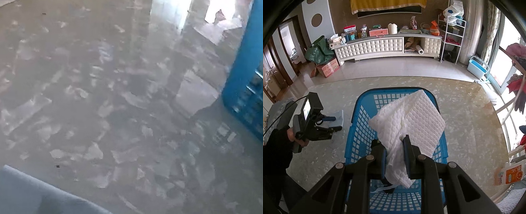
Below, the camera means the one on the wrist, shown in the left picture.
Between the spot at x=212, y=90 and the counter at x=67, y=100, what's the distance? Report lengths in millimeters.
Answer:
Approximately 122mm.
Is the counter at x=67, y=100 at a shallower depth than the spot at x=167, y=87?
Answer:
Yep.
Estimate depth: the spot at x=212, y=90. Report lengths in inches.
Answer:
8.2in, roughly.
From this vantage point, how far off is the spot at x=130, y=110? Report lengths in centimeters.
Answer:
Roughly 17.2cm.
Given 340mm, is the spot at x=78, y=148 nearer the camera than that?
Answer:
Yep.
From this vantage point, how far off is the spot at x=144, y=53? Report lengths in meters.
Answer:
It's roughly 0.222m from the lens.
